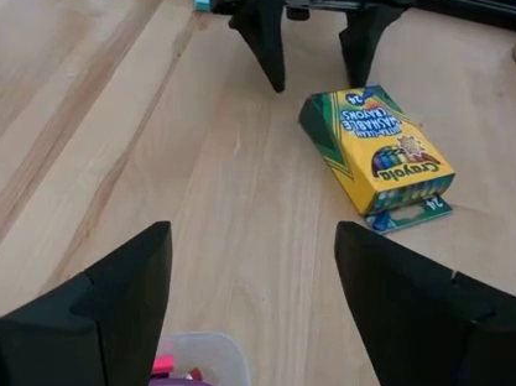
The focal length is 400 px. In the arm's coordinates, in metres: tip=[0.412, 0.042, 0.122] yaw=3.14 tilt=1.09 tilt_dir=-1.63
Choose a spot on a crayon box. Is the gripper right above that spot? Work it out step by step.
Crayon box: pixel (380, 155)
Where the gripper would land: (209, 370)
Error right in the image ≈ 0.116 m
Error up in the image ≈ 0.135 m
Image right, in the arm's axes = (cos(yaw), sin(yaw)) = (cos(3.14), sin(3.14)) = (-1.000, 0.002)
Image up, in the arm's axes = (-sin(yaw), cos(yaw)) = (-0.002, -1.000)
Move = error right × image right + error up × image up = 0.116 × (-1.000, 0.002) + 0.135 × (-0.002, -1.000) = (-0.116, -0.135) m
Goal = tip + move = (0.412, 0.042) + (-0.116, -0.135) = (0.296, -0.093) m
Distance to move = √((-0.116)² + (-0.135)²) = 0.178 m
Lined up (within 0.02 m)? 0.178 ≥ 0.02, so no
